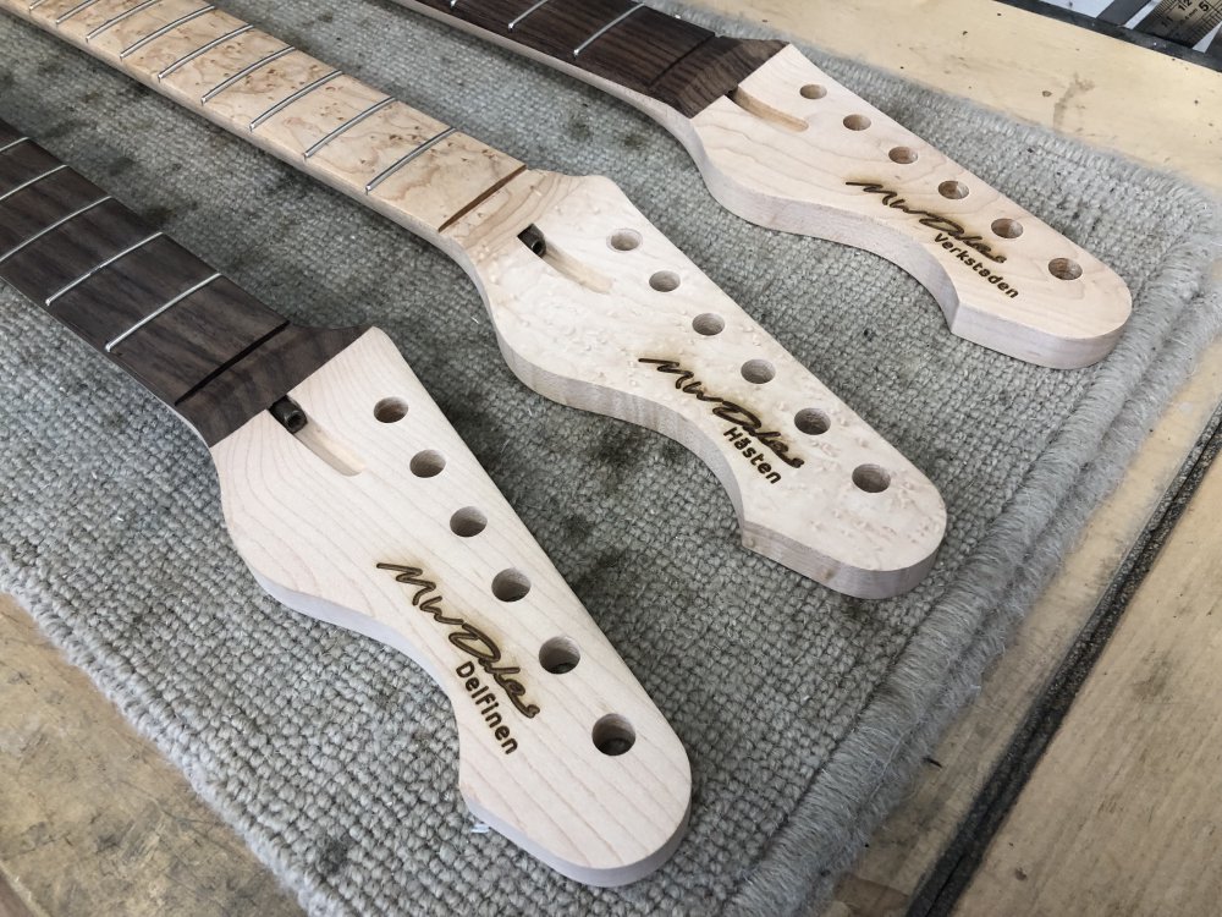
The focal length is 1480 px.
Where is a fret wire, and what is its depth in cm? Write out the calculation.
Position in the image: (99, 268)
Edge pixels: (43, 303), (161, 232)
Span in the image = √((161 - 43)² + (303 - 232)²) = 138 px
Actual span ≈ 4.3 cm
Distance from the camera = focal length × actual span / span in the image = 1480 × 4.3 / 138 = 46.1 cm
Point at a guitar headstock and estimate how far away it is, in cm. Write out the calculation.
Position in the image: (456, 609)
Edge pixels: (290, 394), (661, 858)
Span in the image = √((661 - 290)² + (858 - 394)²) = 594 px
Actual span ≈ 15.7 cm
Distance from the camera = focal length × actual span / span in the image = 1480 × 15.7 / 594 = 39.1 cm
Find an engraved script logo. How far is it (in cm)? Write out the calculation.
Position in the image: (473, 649)
Edge pixels: (397, 564), (517, 745)
Span in the image = √((517 - 397)² + (745 - 564)²) = 217 px
Actual span ≈ 5.5 cm
Distance from the camera = focal length × actual span / span in the image = 1480 × 5.5 / 217 = 37.5 cm
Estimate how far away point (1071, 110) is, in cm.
53.2
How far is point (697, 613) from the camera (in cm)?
40.7
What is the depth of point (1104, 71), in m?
0.547
